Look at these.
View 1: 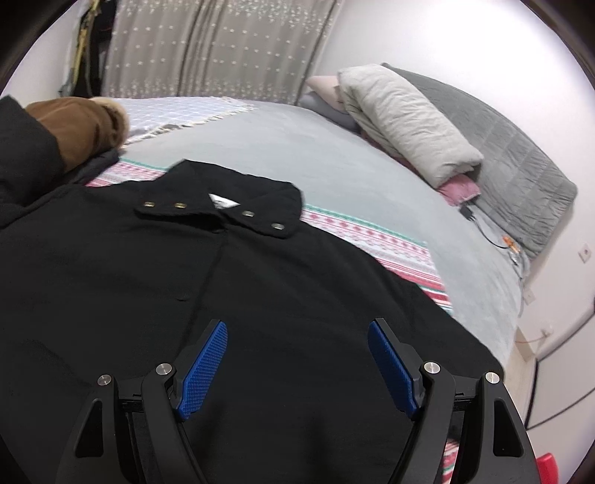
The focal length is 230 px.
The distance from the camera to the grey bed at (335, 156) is 0.726m.
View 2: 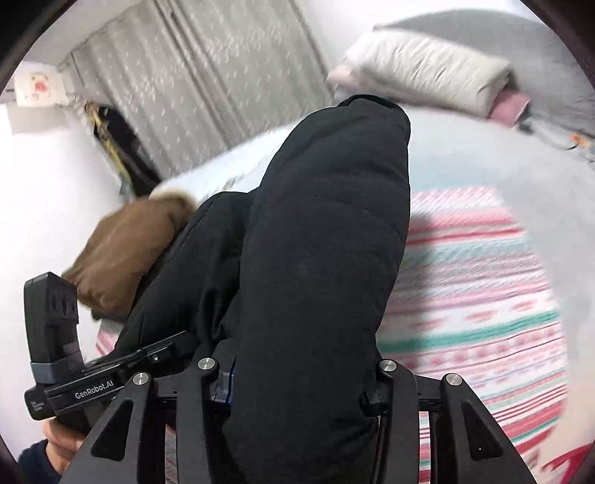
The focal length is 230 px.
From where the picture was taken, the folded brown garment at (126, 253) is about 0.354m away.
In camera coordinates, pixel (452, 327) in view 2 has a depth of 0.204m.
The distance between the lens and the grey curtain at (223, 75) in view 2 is 1.542m.
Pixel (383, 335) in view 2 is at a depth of 0.232m.
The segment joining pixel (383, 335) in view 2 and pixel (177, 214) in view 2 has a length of 0.504m.
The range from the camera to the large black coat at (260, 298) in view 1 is 0.232m.
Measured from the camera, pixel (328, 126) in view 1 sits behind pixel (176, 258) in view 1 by 0.875m.
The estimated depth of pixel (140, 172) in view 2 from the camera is 1.560m.
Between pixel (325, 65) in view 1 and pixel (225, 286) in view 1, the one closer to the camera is pixel (225, 286) in view 1.
